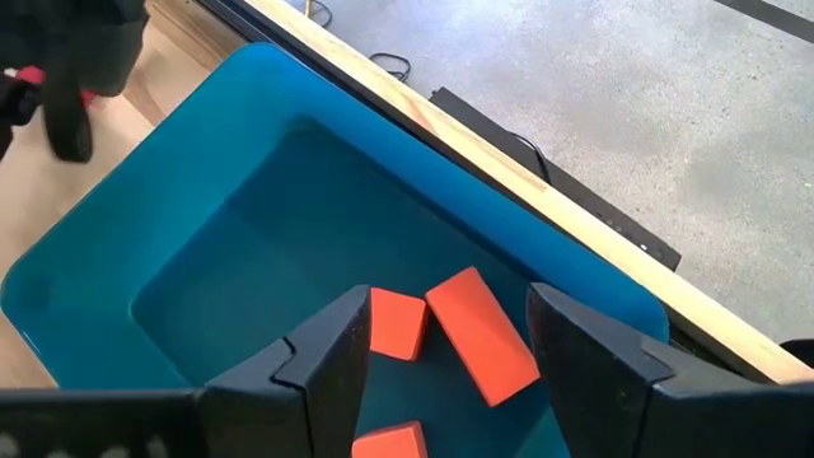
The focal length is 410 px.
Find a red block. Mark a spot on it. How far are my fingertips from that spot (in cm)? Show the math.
Where the fingertips would meet: at (453, 301), depth: about 10.9 cm
Red block: at (400, 311), depth: about 20.7 cm
Ahead = object depth - fingertip depth = 20.7 - 10.9 = 9.8 cm
Right of the fingertips: about -1.7 cm
Down from the fingertips: about 2.2 cm
Total distance = sqrt(ahead^2 + right^2 + down^2) = sqrt(9.8^2 + (-1.7)^2 + 2.2^2) = 10.2 cm
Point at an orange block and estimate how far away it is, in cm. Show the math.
Pixel: (492, 350)
Edge pixels: (449, 280), (517, 390)
Span in pixels = sqrt((517 - 449)^2 + (390 - 280)^2) = 129 px
True span: about 6.0 cm
Depth = focal length * true span / span in pixels = 410 * 6.0 / 129 = 19.1 cm
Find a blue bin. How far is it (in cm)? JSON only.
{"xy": [277, 202], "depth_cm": 27.0}
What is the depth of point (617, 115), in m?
1.206
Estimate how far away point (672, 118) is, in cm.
118.5
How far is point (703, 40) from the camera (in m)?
1.264
